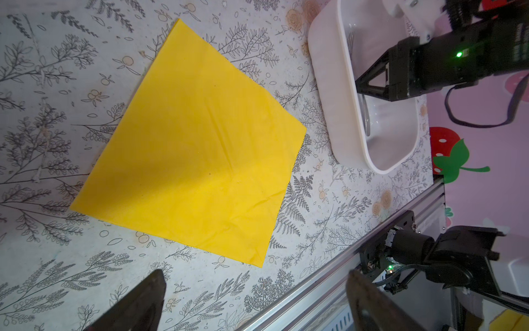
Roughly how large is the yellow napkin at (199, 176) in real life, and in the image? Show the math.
Real size ≈ 19.7 cm
Opposite edges: (165, 238), (254, 82)
Apparent size = √((254 - 165)² + (238 - 82)²) = 180 px
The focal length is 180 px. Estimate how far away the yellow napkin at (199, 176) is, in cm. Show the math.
Depth = focal length × real size / apparent size = 180 × 19.7 / 180 = 19.7 cm
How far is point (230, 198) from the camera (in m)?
0.222
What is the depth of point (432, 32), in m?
0.226
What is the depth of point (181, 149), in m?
0.195
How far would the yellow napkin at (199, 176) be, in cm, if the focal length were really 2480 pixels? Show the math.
Depth = focal length × real size / apparent size = 2480 × 19.7 / 180 = 271.4 cm
